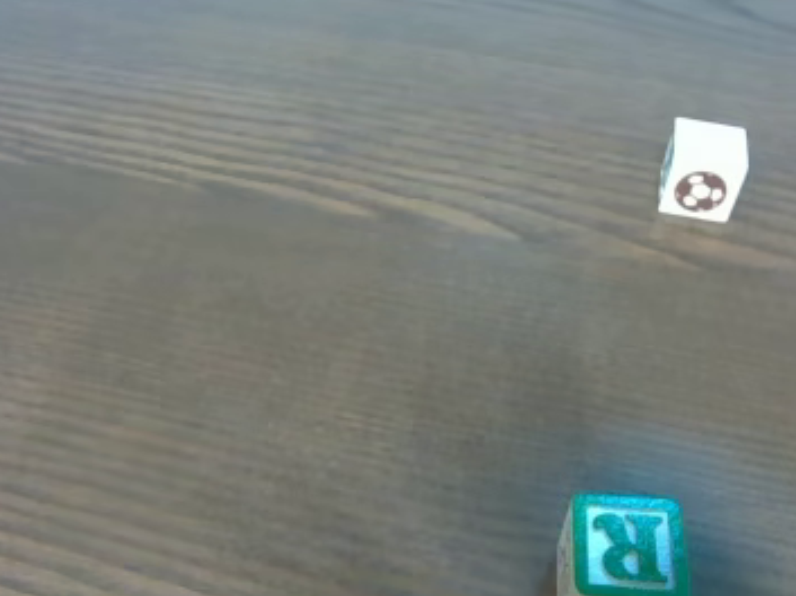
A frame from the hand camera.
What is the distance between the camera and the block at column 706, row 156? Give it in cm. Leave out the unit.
30.0
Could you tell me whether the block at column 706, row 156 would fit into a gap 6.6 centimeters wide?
yep
